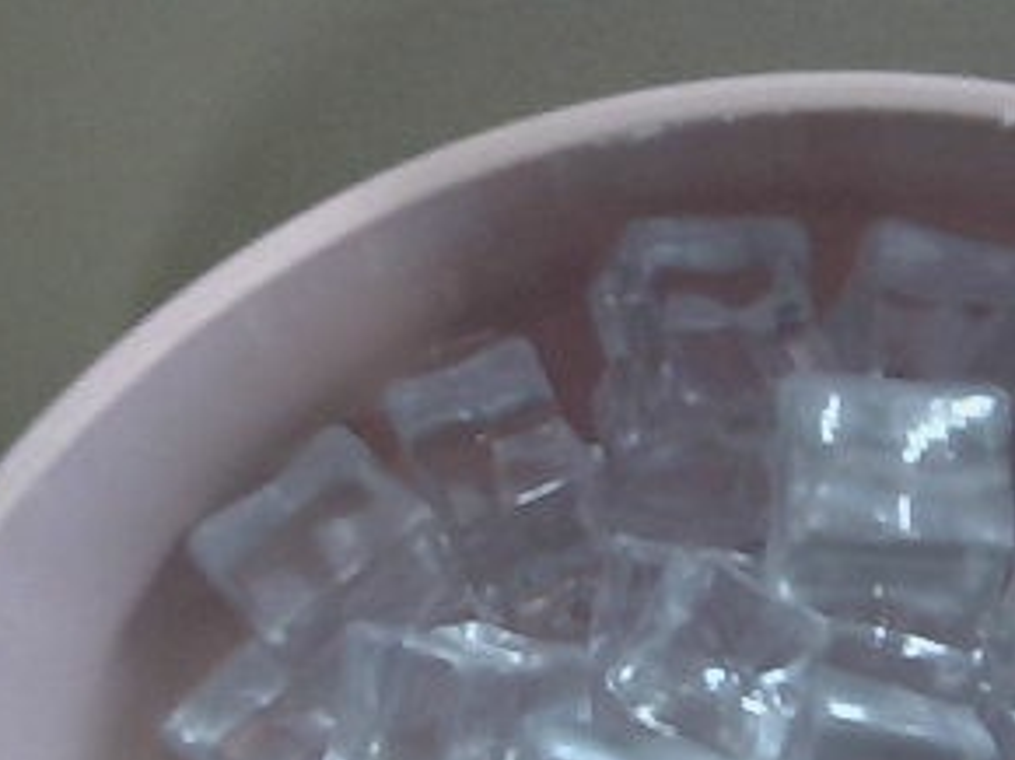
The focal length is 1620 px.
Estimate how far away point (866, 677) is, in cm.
18.5
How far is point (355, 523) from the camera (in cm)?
19.8
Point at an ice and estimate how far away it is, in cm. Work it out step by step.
Pixel: (894, 492)
Endpoints: (774, 499), (1012, 516)
Size in the image = sqrt((1012 - 774)^2 + (516 - 499)^2) = 239 px
Actual size: about 2.7 cm
Distance = focal length * actual size / size in the image = 1620 * 2.7 / 239 = 18.3 cm
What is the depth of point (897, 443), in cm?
17.7
